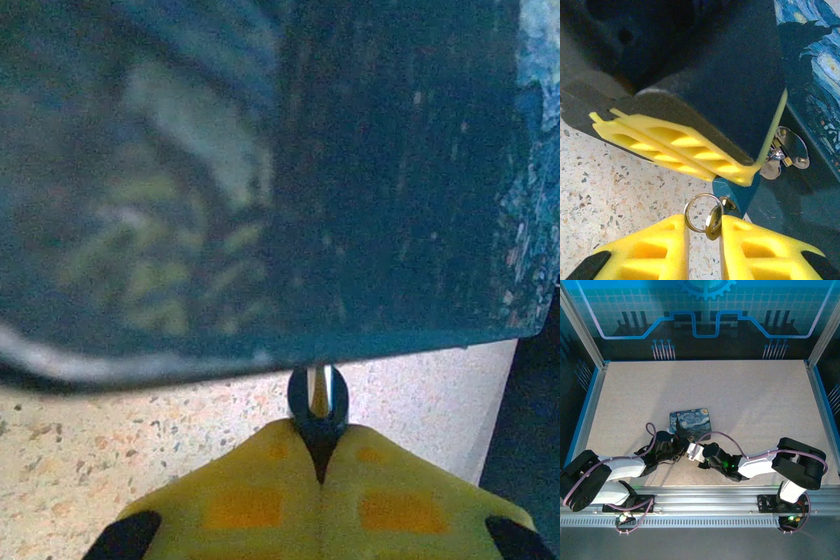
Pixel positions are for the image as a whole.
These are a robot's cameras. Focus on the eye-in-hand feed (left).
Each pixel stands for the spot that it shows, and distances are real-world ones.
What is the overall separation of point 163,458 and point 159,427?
0.40 inches

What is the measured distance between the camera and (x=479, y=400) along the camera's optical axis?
1.656 ft

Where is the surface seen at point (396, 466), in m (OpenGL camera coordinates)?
(0.017, -0.027, -0.074)

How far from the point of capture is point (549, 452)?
64.9cm

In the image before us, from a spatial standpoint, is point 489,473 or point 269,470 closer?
point 269,470

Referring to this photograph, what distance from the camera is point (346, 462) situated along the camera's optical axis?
76mm

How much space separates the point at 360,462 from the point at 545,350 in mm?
702

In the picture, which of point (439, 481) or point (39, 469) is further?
point (39, 469)

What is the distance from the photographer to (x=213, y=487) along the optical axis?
0.231 feet

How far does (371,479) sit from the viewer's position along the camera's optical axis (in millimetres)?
71

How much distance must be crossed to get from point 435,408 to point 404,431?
0.061 metres

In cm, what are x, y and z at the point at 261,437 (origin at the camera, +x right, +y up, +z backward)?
(-0.3, -2.6, -8.6)

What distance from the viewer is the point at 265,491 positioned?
0.227ft

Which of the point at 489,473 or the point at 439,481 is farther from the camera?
the point at 489,473

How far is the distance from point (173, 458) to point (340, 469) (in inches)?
3.16

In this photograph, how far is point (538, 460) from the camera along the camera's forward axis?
2.145ft

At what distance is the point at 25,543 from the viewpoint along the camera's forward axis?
0.359ft
